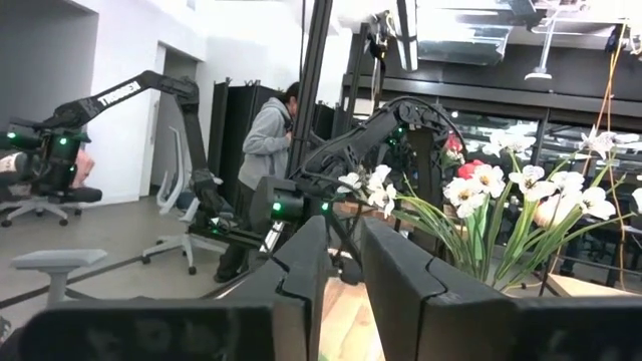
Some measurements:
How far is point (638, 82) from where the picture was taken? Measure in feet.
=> 12.6
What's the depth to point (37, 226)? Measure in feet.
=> 9.6
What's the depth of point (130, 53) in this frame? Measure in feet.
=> 12.2
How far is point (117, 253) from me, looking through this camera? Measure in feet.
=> 8.6
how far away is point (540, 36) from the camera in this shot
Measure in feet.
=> 13.0
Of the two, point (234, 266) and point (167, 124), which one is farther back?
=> point (167, 124)
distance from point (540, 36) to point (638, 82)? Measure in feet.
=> 4.1
